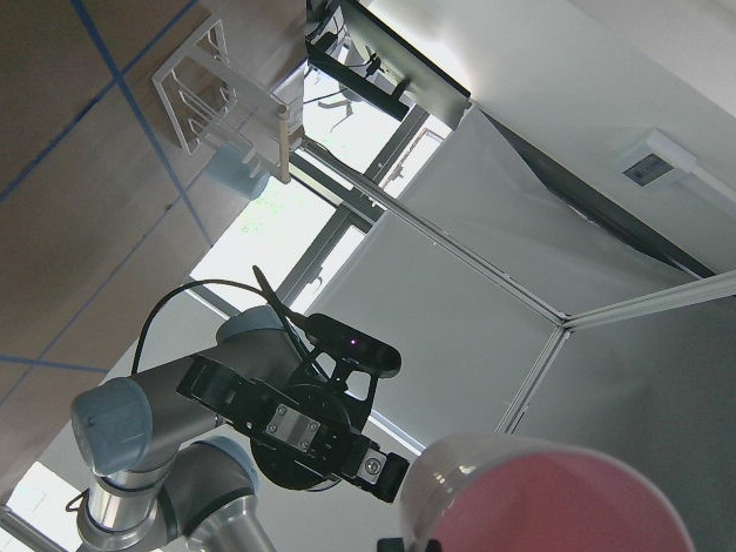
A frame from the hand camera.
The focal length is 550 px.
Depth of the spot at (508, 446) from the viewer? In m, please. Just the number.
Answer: 0.189
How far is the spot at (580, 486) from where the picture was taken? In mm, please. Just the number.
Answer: 206
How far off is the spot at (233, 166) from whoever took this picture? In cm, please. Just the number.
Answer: 85.6
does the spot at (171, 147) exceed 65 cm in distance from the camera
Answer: Yes
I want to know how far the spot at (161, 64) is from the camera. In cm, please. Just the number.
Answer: 73.2
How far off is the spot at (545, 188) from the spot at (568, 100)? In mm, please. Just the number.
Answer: 626
